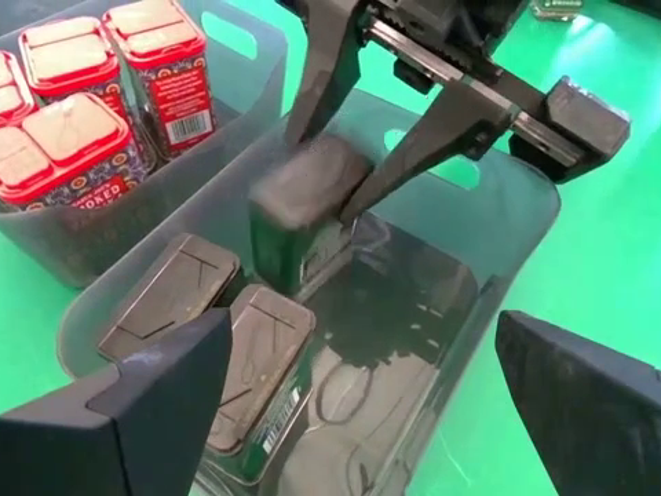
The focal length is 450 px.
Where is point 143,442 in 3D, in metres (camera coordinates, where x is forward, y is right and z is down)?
(0.070, -0.030, 0.031)

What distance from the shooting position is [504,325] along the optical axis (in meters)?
0.101

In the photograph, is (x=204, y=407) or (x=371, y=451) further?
(x=371, y=451)

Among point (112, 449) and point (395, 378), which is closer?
point (112, 449)

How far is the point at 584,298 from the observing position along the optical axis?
271 millimetres

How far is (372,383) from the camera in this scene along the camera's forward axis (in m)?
0.228

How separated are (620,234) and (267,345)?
0.261 m

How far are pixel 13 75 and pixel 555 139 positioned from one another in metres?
0.265

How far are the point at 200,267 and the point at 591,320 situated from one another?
223 mm

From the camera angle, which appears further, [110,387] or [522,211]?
[522,211]

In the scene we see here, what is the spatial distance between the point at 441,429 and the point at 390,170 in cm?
13.4

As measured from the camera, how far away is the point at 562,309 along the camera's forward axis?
0.265 m

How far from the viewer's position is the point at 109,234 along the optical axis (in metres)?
0.234

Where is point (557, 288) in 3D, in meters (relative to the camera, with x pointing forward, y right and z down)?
(0.273, 0.136, 0.025)

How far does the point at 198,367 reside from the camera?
0.287ft

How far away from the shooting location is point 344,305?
0.825 ft

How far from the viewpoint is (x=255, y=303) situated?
0.162 metres
